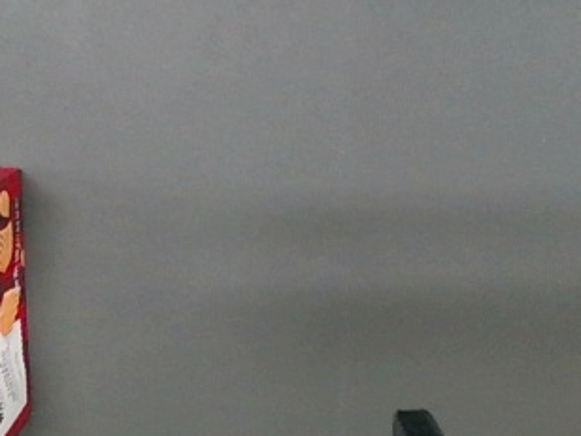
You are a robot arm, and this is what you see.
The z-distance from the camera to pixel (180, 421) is 58 centimeters.
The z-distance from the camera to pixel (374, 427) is 62 centimeters.
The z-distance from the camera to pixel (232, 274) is 56 centimeters.
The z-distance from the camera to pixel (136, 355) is 56 centimeters.
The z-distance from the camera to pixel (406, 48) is 53 centimeters.
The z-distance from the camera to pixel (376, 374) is 59 centimeters.
